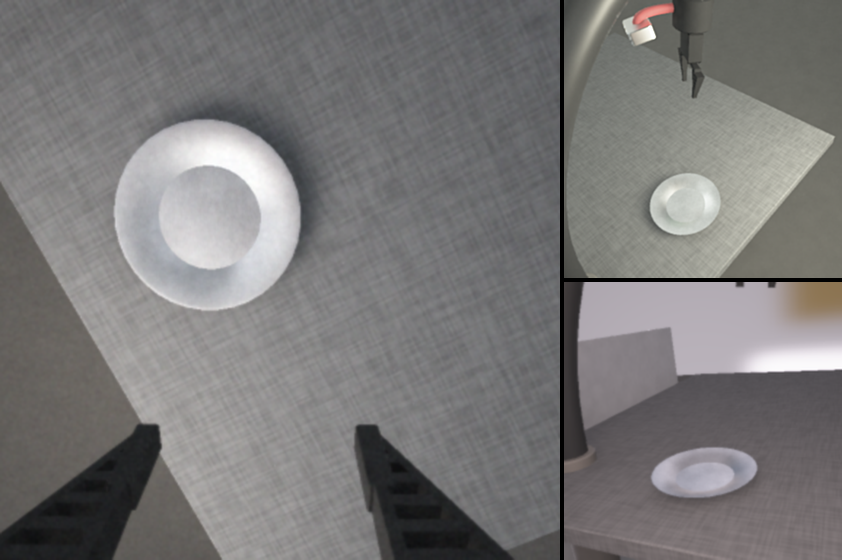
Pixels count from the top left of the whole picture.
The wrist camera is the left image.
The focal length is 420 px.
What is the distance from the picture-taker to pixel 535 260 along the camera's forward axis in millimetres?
382

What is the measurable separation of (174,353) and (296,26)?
1.044ft

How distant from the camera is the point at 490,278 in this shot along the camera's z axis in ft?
1.270

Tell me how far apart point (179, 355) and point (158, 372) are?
1.15 inches

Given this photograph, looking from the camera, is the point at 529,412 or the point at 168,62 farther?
the point at 529,412

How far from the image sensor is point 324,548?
43.9 cm

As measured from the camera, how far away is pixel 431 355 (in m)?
0.401

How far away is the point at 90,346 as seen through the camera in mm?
1154

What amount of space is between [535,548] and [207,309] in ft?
4.253

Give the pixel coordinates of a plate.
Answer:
[207,215]

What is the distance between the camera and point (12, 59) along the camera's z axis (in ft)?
1.260

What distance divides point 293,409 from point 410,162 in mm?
257

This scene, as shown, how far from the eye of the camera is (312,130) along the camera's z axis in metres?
0.377

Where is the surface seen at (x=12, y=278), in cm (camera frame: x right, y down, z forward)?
(-71.7, -0.6, 113.8)

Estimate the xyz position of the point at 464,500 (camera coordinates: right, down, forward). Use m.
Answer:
(0.184, 0.221, 0.422)

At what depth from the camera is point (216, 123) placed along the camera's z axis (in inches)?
14.40

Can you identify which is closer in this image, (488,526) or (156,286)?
(156,286)
